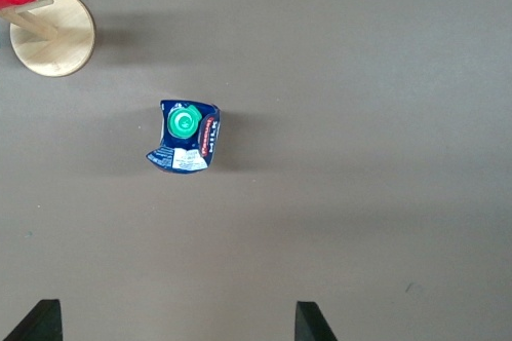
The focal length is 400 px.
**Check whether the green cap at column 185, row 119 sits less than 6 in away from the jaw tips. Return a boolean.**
False

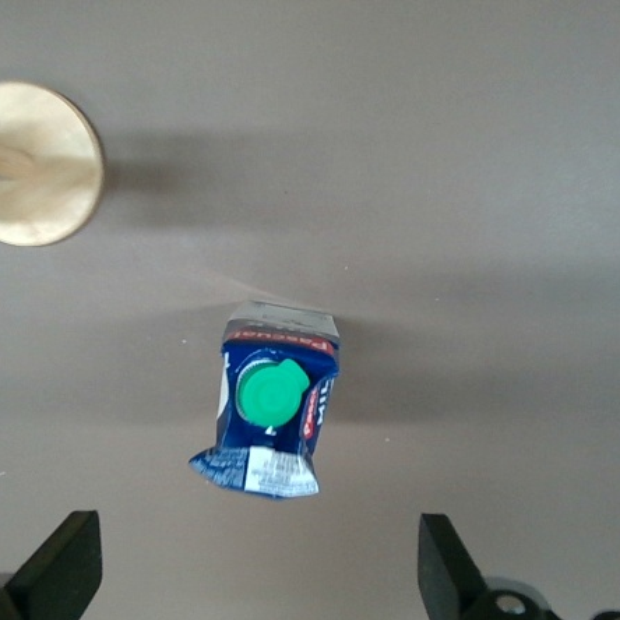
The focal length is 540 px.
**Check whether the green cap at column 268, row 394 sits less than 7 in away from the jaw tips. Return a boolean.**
True

